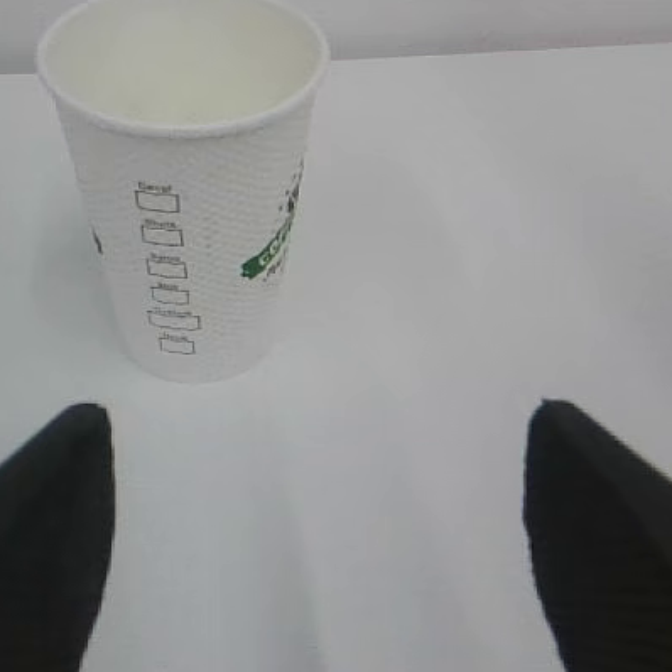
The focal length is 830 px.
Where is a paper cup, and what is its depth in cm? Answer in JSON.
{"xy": [181, 83], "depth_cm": 29.2}
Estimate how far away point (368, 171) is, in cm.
40.4
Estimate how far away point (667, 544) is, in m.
0.080
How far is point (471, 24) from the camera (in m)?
0.517
